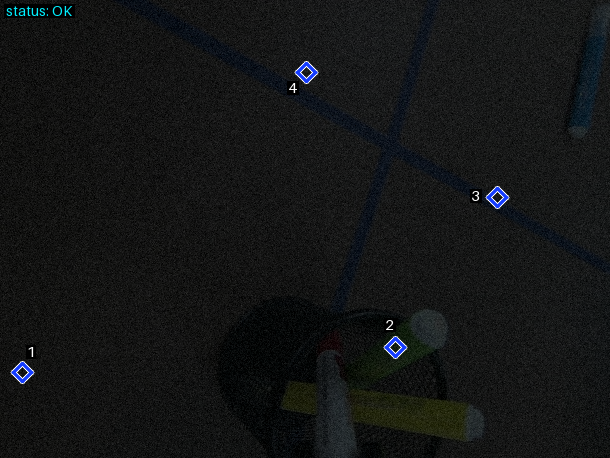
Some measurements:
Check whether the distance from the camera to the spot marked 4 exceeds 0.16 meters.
Yes.
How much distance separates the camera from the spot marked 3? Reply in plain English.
Depth: 0.35 meters.
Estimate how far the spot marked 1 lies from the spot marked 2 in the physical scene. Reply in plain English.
Around 0.18 meters, point to point.
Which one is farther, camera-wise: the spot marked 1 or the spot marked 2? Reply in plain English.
Farther: the spot marked 1
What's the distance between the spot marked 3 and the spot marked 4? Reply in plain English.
Roughly 0.18 meters in a straight line.
